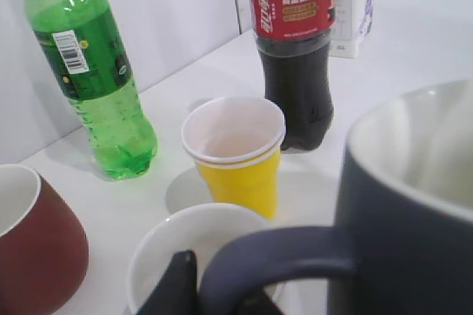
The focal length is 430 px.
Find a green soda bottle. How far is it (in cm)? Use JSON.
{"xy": [92, 79], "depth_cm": 33.0}
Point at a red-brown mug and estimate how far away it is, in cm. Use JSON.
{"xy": [3, 254], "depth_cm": 26.3}
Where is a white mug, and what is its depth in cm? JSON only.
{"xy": [158, 258], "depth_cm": 23.5}
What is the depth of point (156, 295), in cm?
9.2
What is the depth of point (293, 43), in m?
0.307
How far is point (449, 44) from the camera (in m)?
0.456
